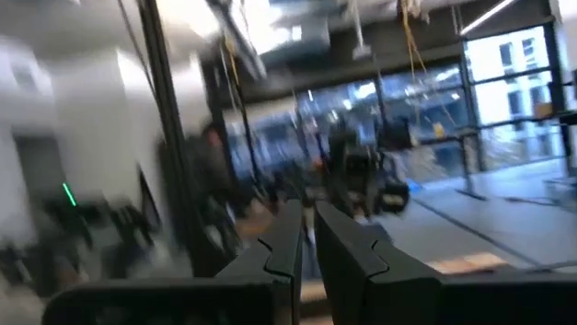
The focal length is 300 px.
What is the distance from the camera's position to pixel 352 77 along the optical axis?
461.1cm

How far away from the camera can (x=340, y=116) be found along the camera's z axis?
15.175 feet

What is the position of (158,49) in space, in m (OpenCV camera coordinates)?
(-0.322, -0.281, 0.736)

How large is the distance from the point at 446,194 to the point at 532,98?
1.88 metres

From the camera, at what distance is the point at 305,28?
4.39m

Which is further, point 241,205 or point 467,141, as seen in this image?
point 467,141

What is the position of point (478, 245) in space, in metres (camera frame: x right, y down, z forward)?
(1.744, 0.762, 2.755)

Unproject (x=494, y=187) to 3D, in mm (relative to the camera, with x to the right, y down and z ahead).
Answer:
(2799, 337, 4068)

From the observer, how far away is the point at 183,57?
168.81 inches

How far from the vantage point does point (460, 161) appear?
452.0 cm

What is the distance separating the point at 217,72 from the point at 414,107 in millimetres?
2998

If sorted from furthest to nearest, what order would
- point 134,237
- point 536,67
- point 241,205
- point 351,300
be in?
point 536,67
point 134,237
point 241,205
point 351,300

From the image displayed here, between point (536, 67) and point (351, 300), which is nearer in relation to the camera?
point (351, 300)

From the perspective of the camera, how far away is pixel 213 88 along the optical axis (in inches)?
172.60

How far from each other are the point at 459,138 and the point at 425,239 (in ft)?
7.07

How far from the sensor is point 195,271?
0.71m

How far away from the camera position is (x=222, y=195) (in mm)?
2063

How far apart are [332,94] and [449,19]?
204.8 cm

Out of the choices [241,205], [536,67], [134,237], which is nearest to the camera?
[241,205]

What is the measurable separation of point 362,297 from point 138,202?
13.245 ft

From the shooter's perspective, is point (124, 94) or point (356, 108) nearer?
point (124, 94)

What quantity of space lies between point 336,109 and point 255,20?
1.72 m

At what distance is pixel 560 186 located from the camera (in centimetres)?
366.7
